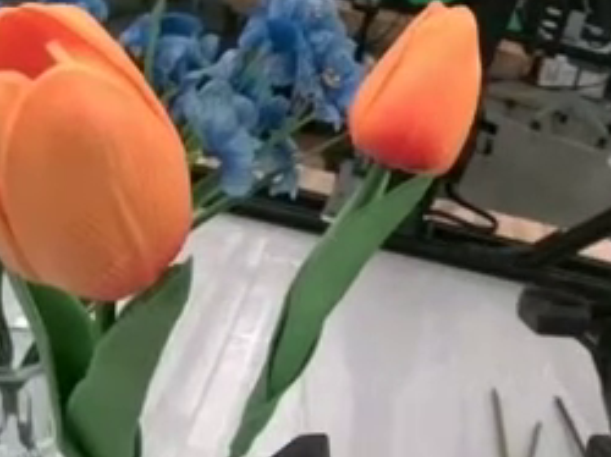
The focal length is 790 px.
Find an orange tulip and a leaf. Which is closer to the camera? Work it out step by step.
Orange tulip: at (67, 145), depth ≈ 10.4 cm
Leaf: at (103, 406), depth ≈ 16.4 cm
Depths: 10.4 < 16.4
Closer: orange tulip
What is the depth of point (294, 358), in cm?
24.6
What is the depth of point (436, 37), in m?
0.207
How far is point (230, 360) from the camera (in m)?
0.617
